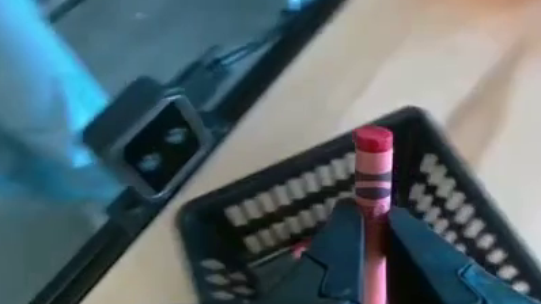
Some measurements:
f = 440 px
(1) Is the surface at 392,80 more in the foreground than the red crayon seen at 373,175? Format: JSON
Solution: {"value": false}
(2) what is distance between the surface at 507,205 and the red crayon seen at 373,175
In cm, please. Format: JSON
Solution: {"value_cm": 15.0}
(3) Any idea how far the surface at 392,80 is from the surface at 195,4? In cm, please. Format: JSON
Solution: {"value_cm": 150.5}
